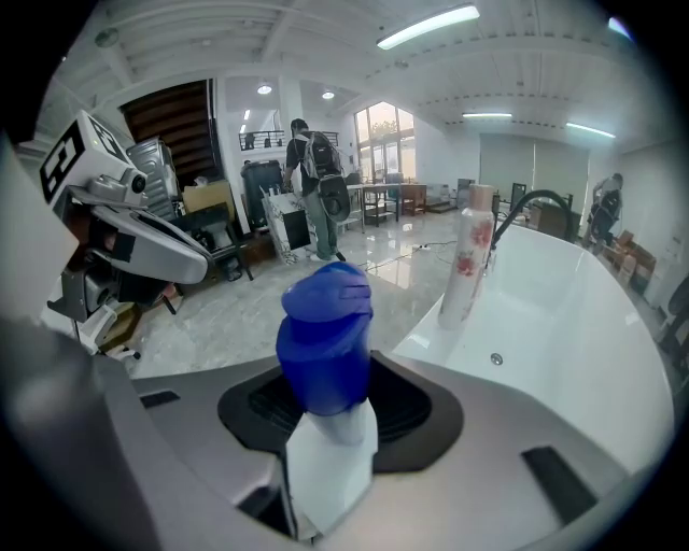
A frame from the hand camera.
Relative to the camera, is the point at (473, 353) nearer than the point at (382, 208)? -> yes
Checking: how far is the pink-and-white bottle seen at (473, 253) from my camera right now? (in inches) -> 7 inches
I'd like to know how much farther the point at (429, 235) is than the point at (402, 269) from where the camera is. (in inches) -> 33 inches
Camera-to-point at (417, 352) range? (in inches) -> 8 inches
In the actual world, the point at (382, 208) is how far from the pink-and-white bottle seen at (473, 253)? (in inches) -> 137 inches
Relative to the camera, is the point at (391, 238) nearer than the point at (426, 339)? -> no
